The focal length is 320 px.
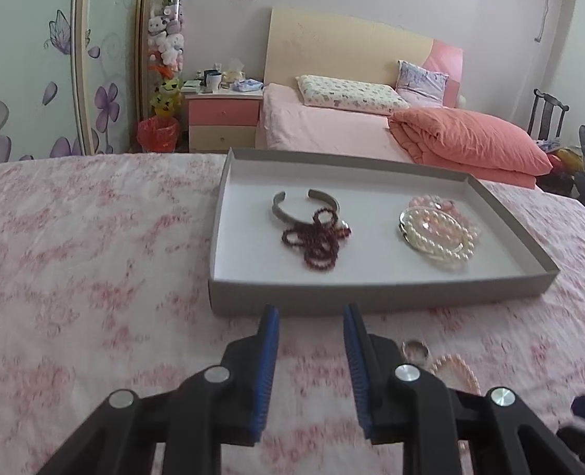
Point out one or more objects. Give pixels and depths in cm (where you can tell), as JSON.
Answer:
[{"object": "pink bead necklace", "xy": [461, 368]}, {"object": "silver ring", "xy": [415, 348]}, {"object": "grey shallow tray", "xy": [366, 294], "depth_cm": 20.7}, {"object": "bed", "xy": [366, 125], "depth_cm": 155.3}, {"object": "dark red bead string", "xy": [320, 238]}, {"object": "metal cuff bangle", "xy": [279, 211]}]

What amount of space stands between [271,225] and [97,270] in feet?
0.531

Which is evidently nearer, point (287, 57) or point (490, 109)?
point (287, 57)

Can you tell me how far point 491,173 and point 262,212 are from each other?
1246 mm

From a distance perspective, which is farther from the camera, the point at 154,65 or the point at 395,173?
the point at 154,65

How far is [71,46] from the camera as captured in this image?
938mm

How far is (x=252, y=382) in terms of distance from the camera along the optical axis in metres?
0.077

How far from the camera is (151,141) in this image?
1.713 meters

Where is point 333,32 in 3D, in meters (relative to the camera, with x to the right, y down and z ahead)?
(0.256, -1.369, 1.801)

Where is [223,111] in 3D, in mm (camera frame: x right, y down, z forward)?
(-422, -757, 1790)

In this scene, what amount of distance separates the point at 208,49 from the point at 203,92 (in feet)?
1.349

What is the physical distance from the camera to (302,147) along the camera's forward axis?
1241 mm

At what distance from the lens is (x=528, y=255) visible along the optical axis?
0.930ft

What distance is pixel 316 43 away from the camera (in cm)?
183.5

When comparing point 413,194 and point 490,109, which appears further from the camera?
point 490,109

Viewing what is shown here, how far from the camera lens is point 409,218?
31.9 centimetres

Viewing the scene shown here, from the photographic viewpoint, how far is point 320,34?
5.904 ft
